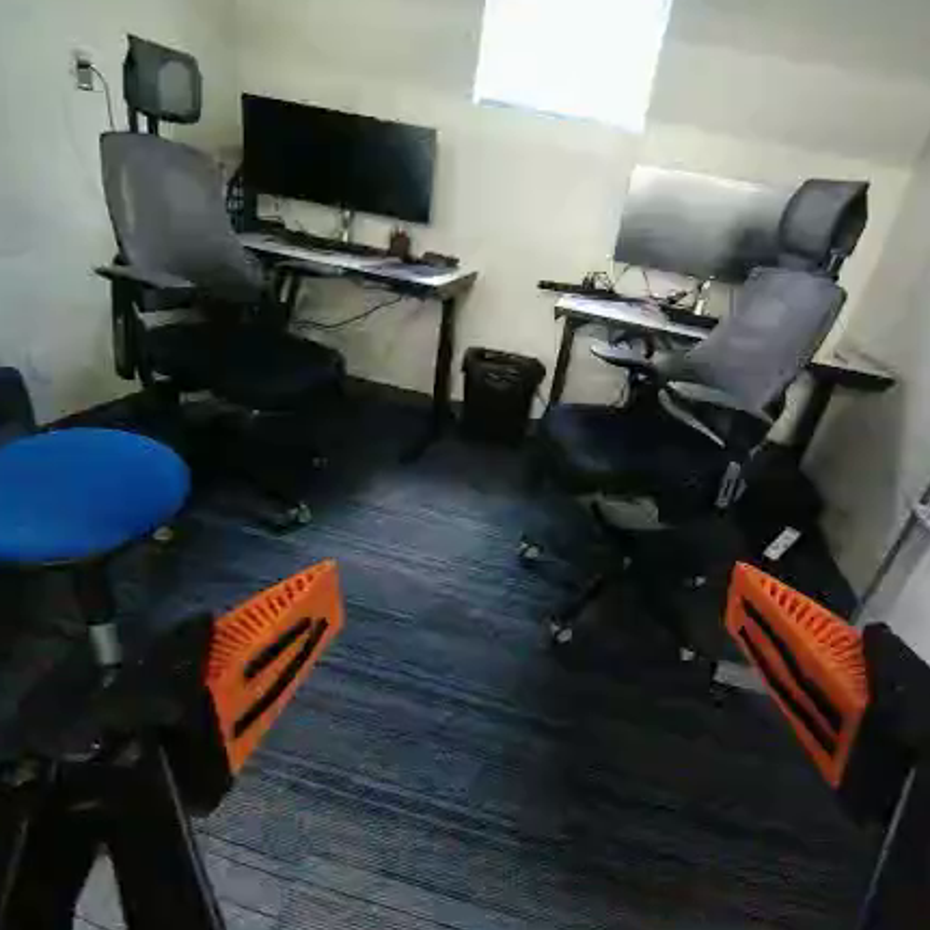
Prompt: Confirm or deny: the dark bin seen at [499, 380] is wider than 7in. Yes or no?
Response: Yes.

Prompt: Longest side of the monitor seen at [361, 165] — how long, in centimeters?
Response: 79.2

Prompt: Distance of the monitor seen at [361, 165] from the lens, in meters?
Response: 2.138

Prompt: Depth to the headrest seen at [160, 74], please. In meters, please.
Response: 1.329

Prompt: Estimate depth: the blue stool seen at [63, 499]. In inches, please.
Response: 30.3

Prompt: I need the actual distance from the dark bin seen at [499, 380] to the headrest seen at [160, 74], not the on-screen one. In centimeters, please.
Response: 148.7

